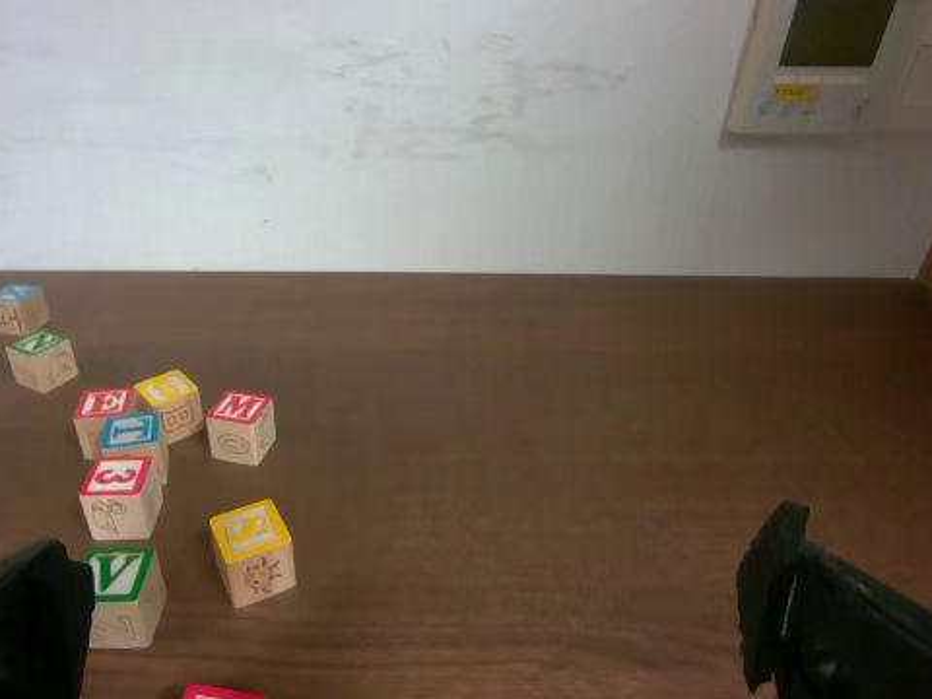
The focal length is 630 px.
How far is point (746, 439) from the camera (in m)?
0.403
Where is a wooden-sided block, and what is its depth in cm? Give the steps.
Pixel: (131, 593)
Edges: (125, 549), (129, 648)
Apparent span = √((129 - 125)² + (648 - 549)²) = 99 px
Real span ≈ 4.1 cm
Distance from the camera = focal length · real span / apparent span = 630 · 4.1 / 99 = 26.1 cm
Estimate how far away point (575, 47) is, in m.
0.530
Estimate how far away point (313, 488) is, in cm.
35.8
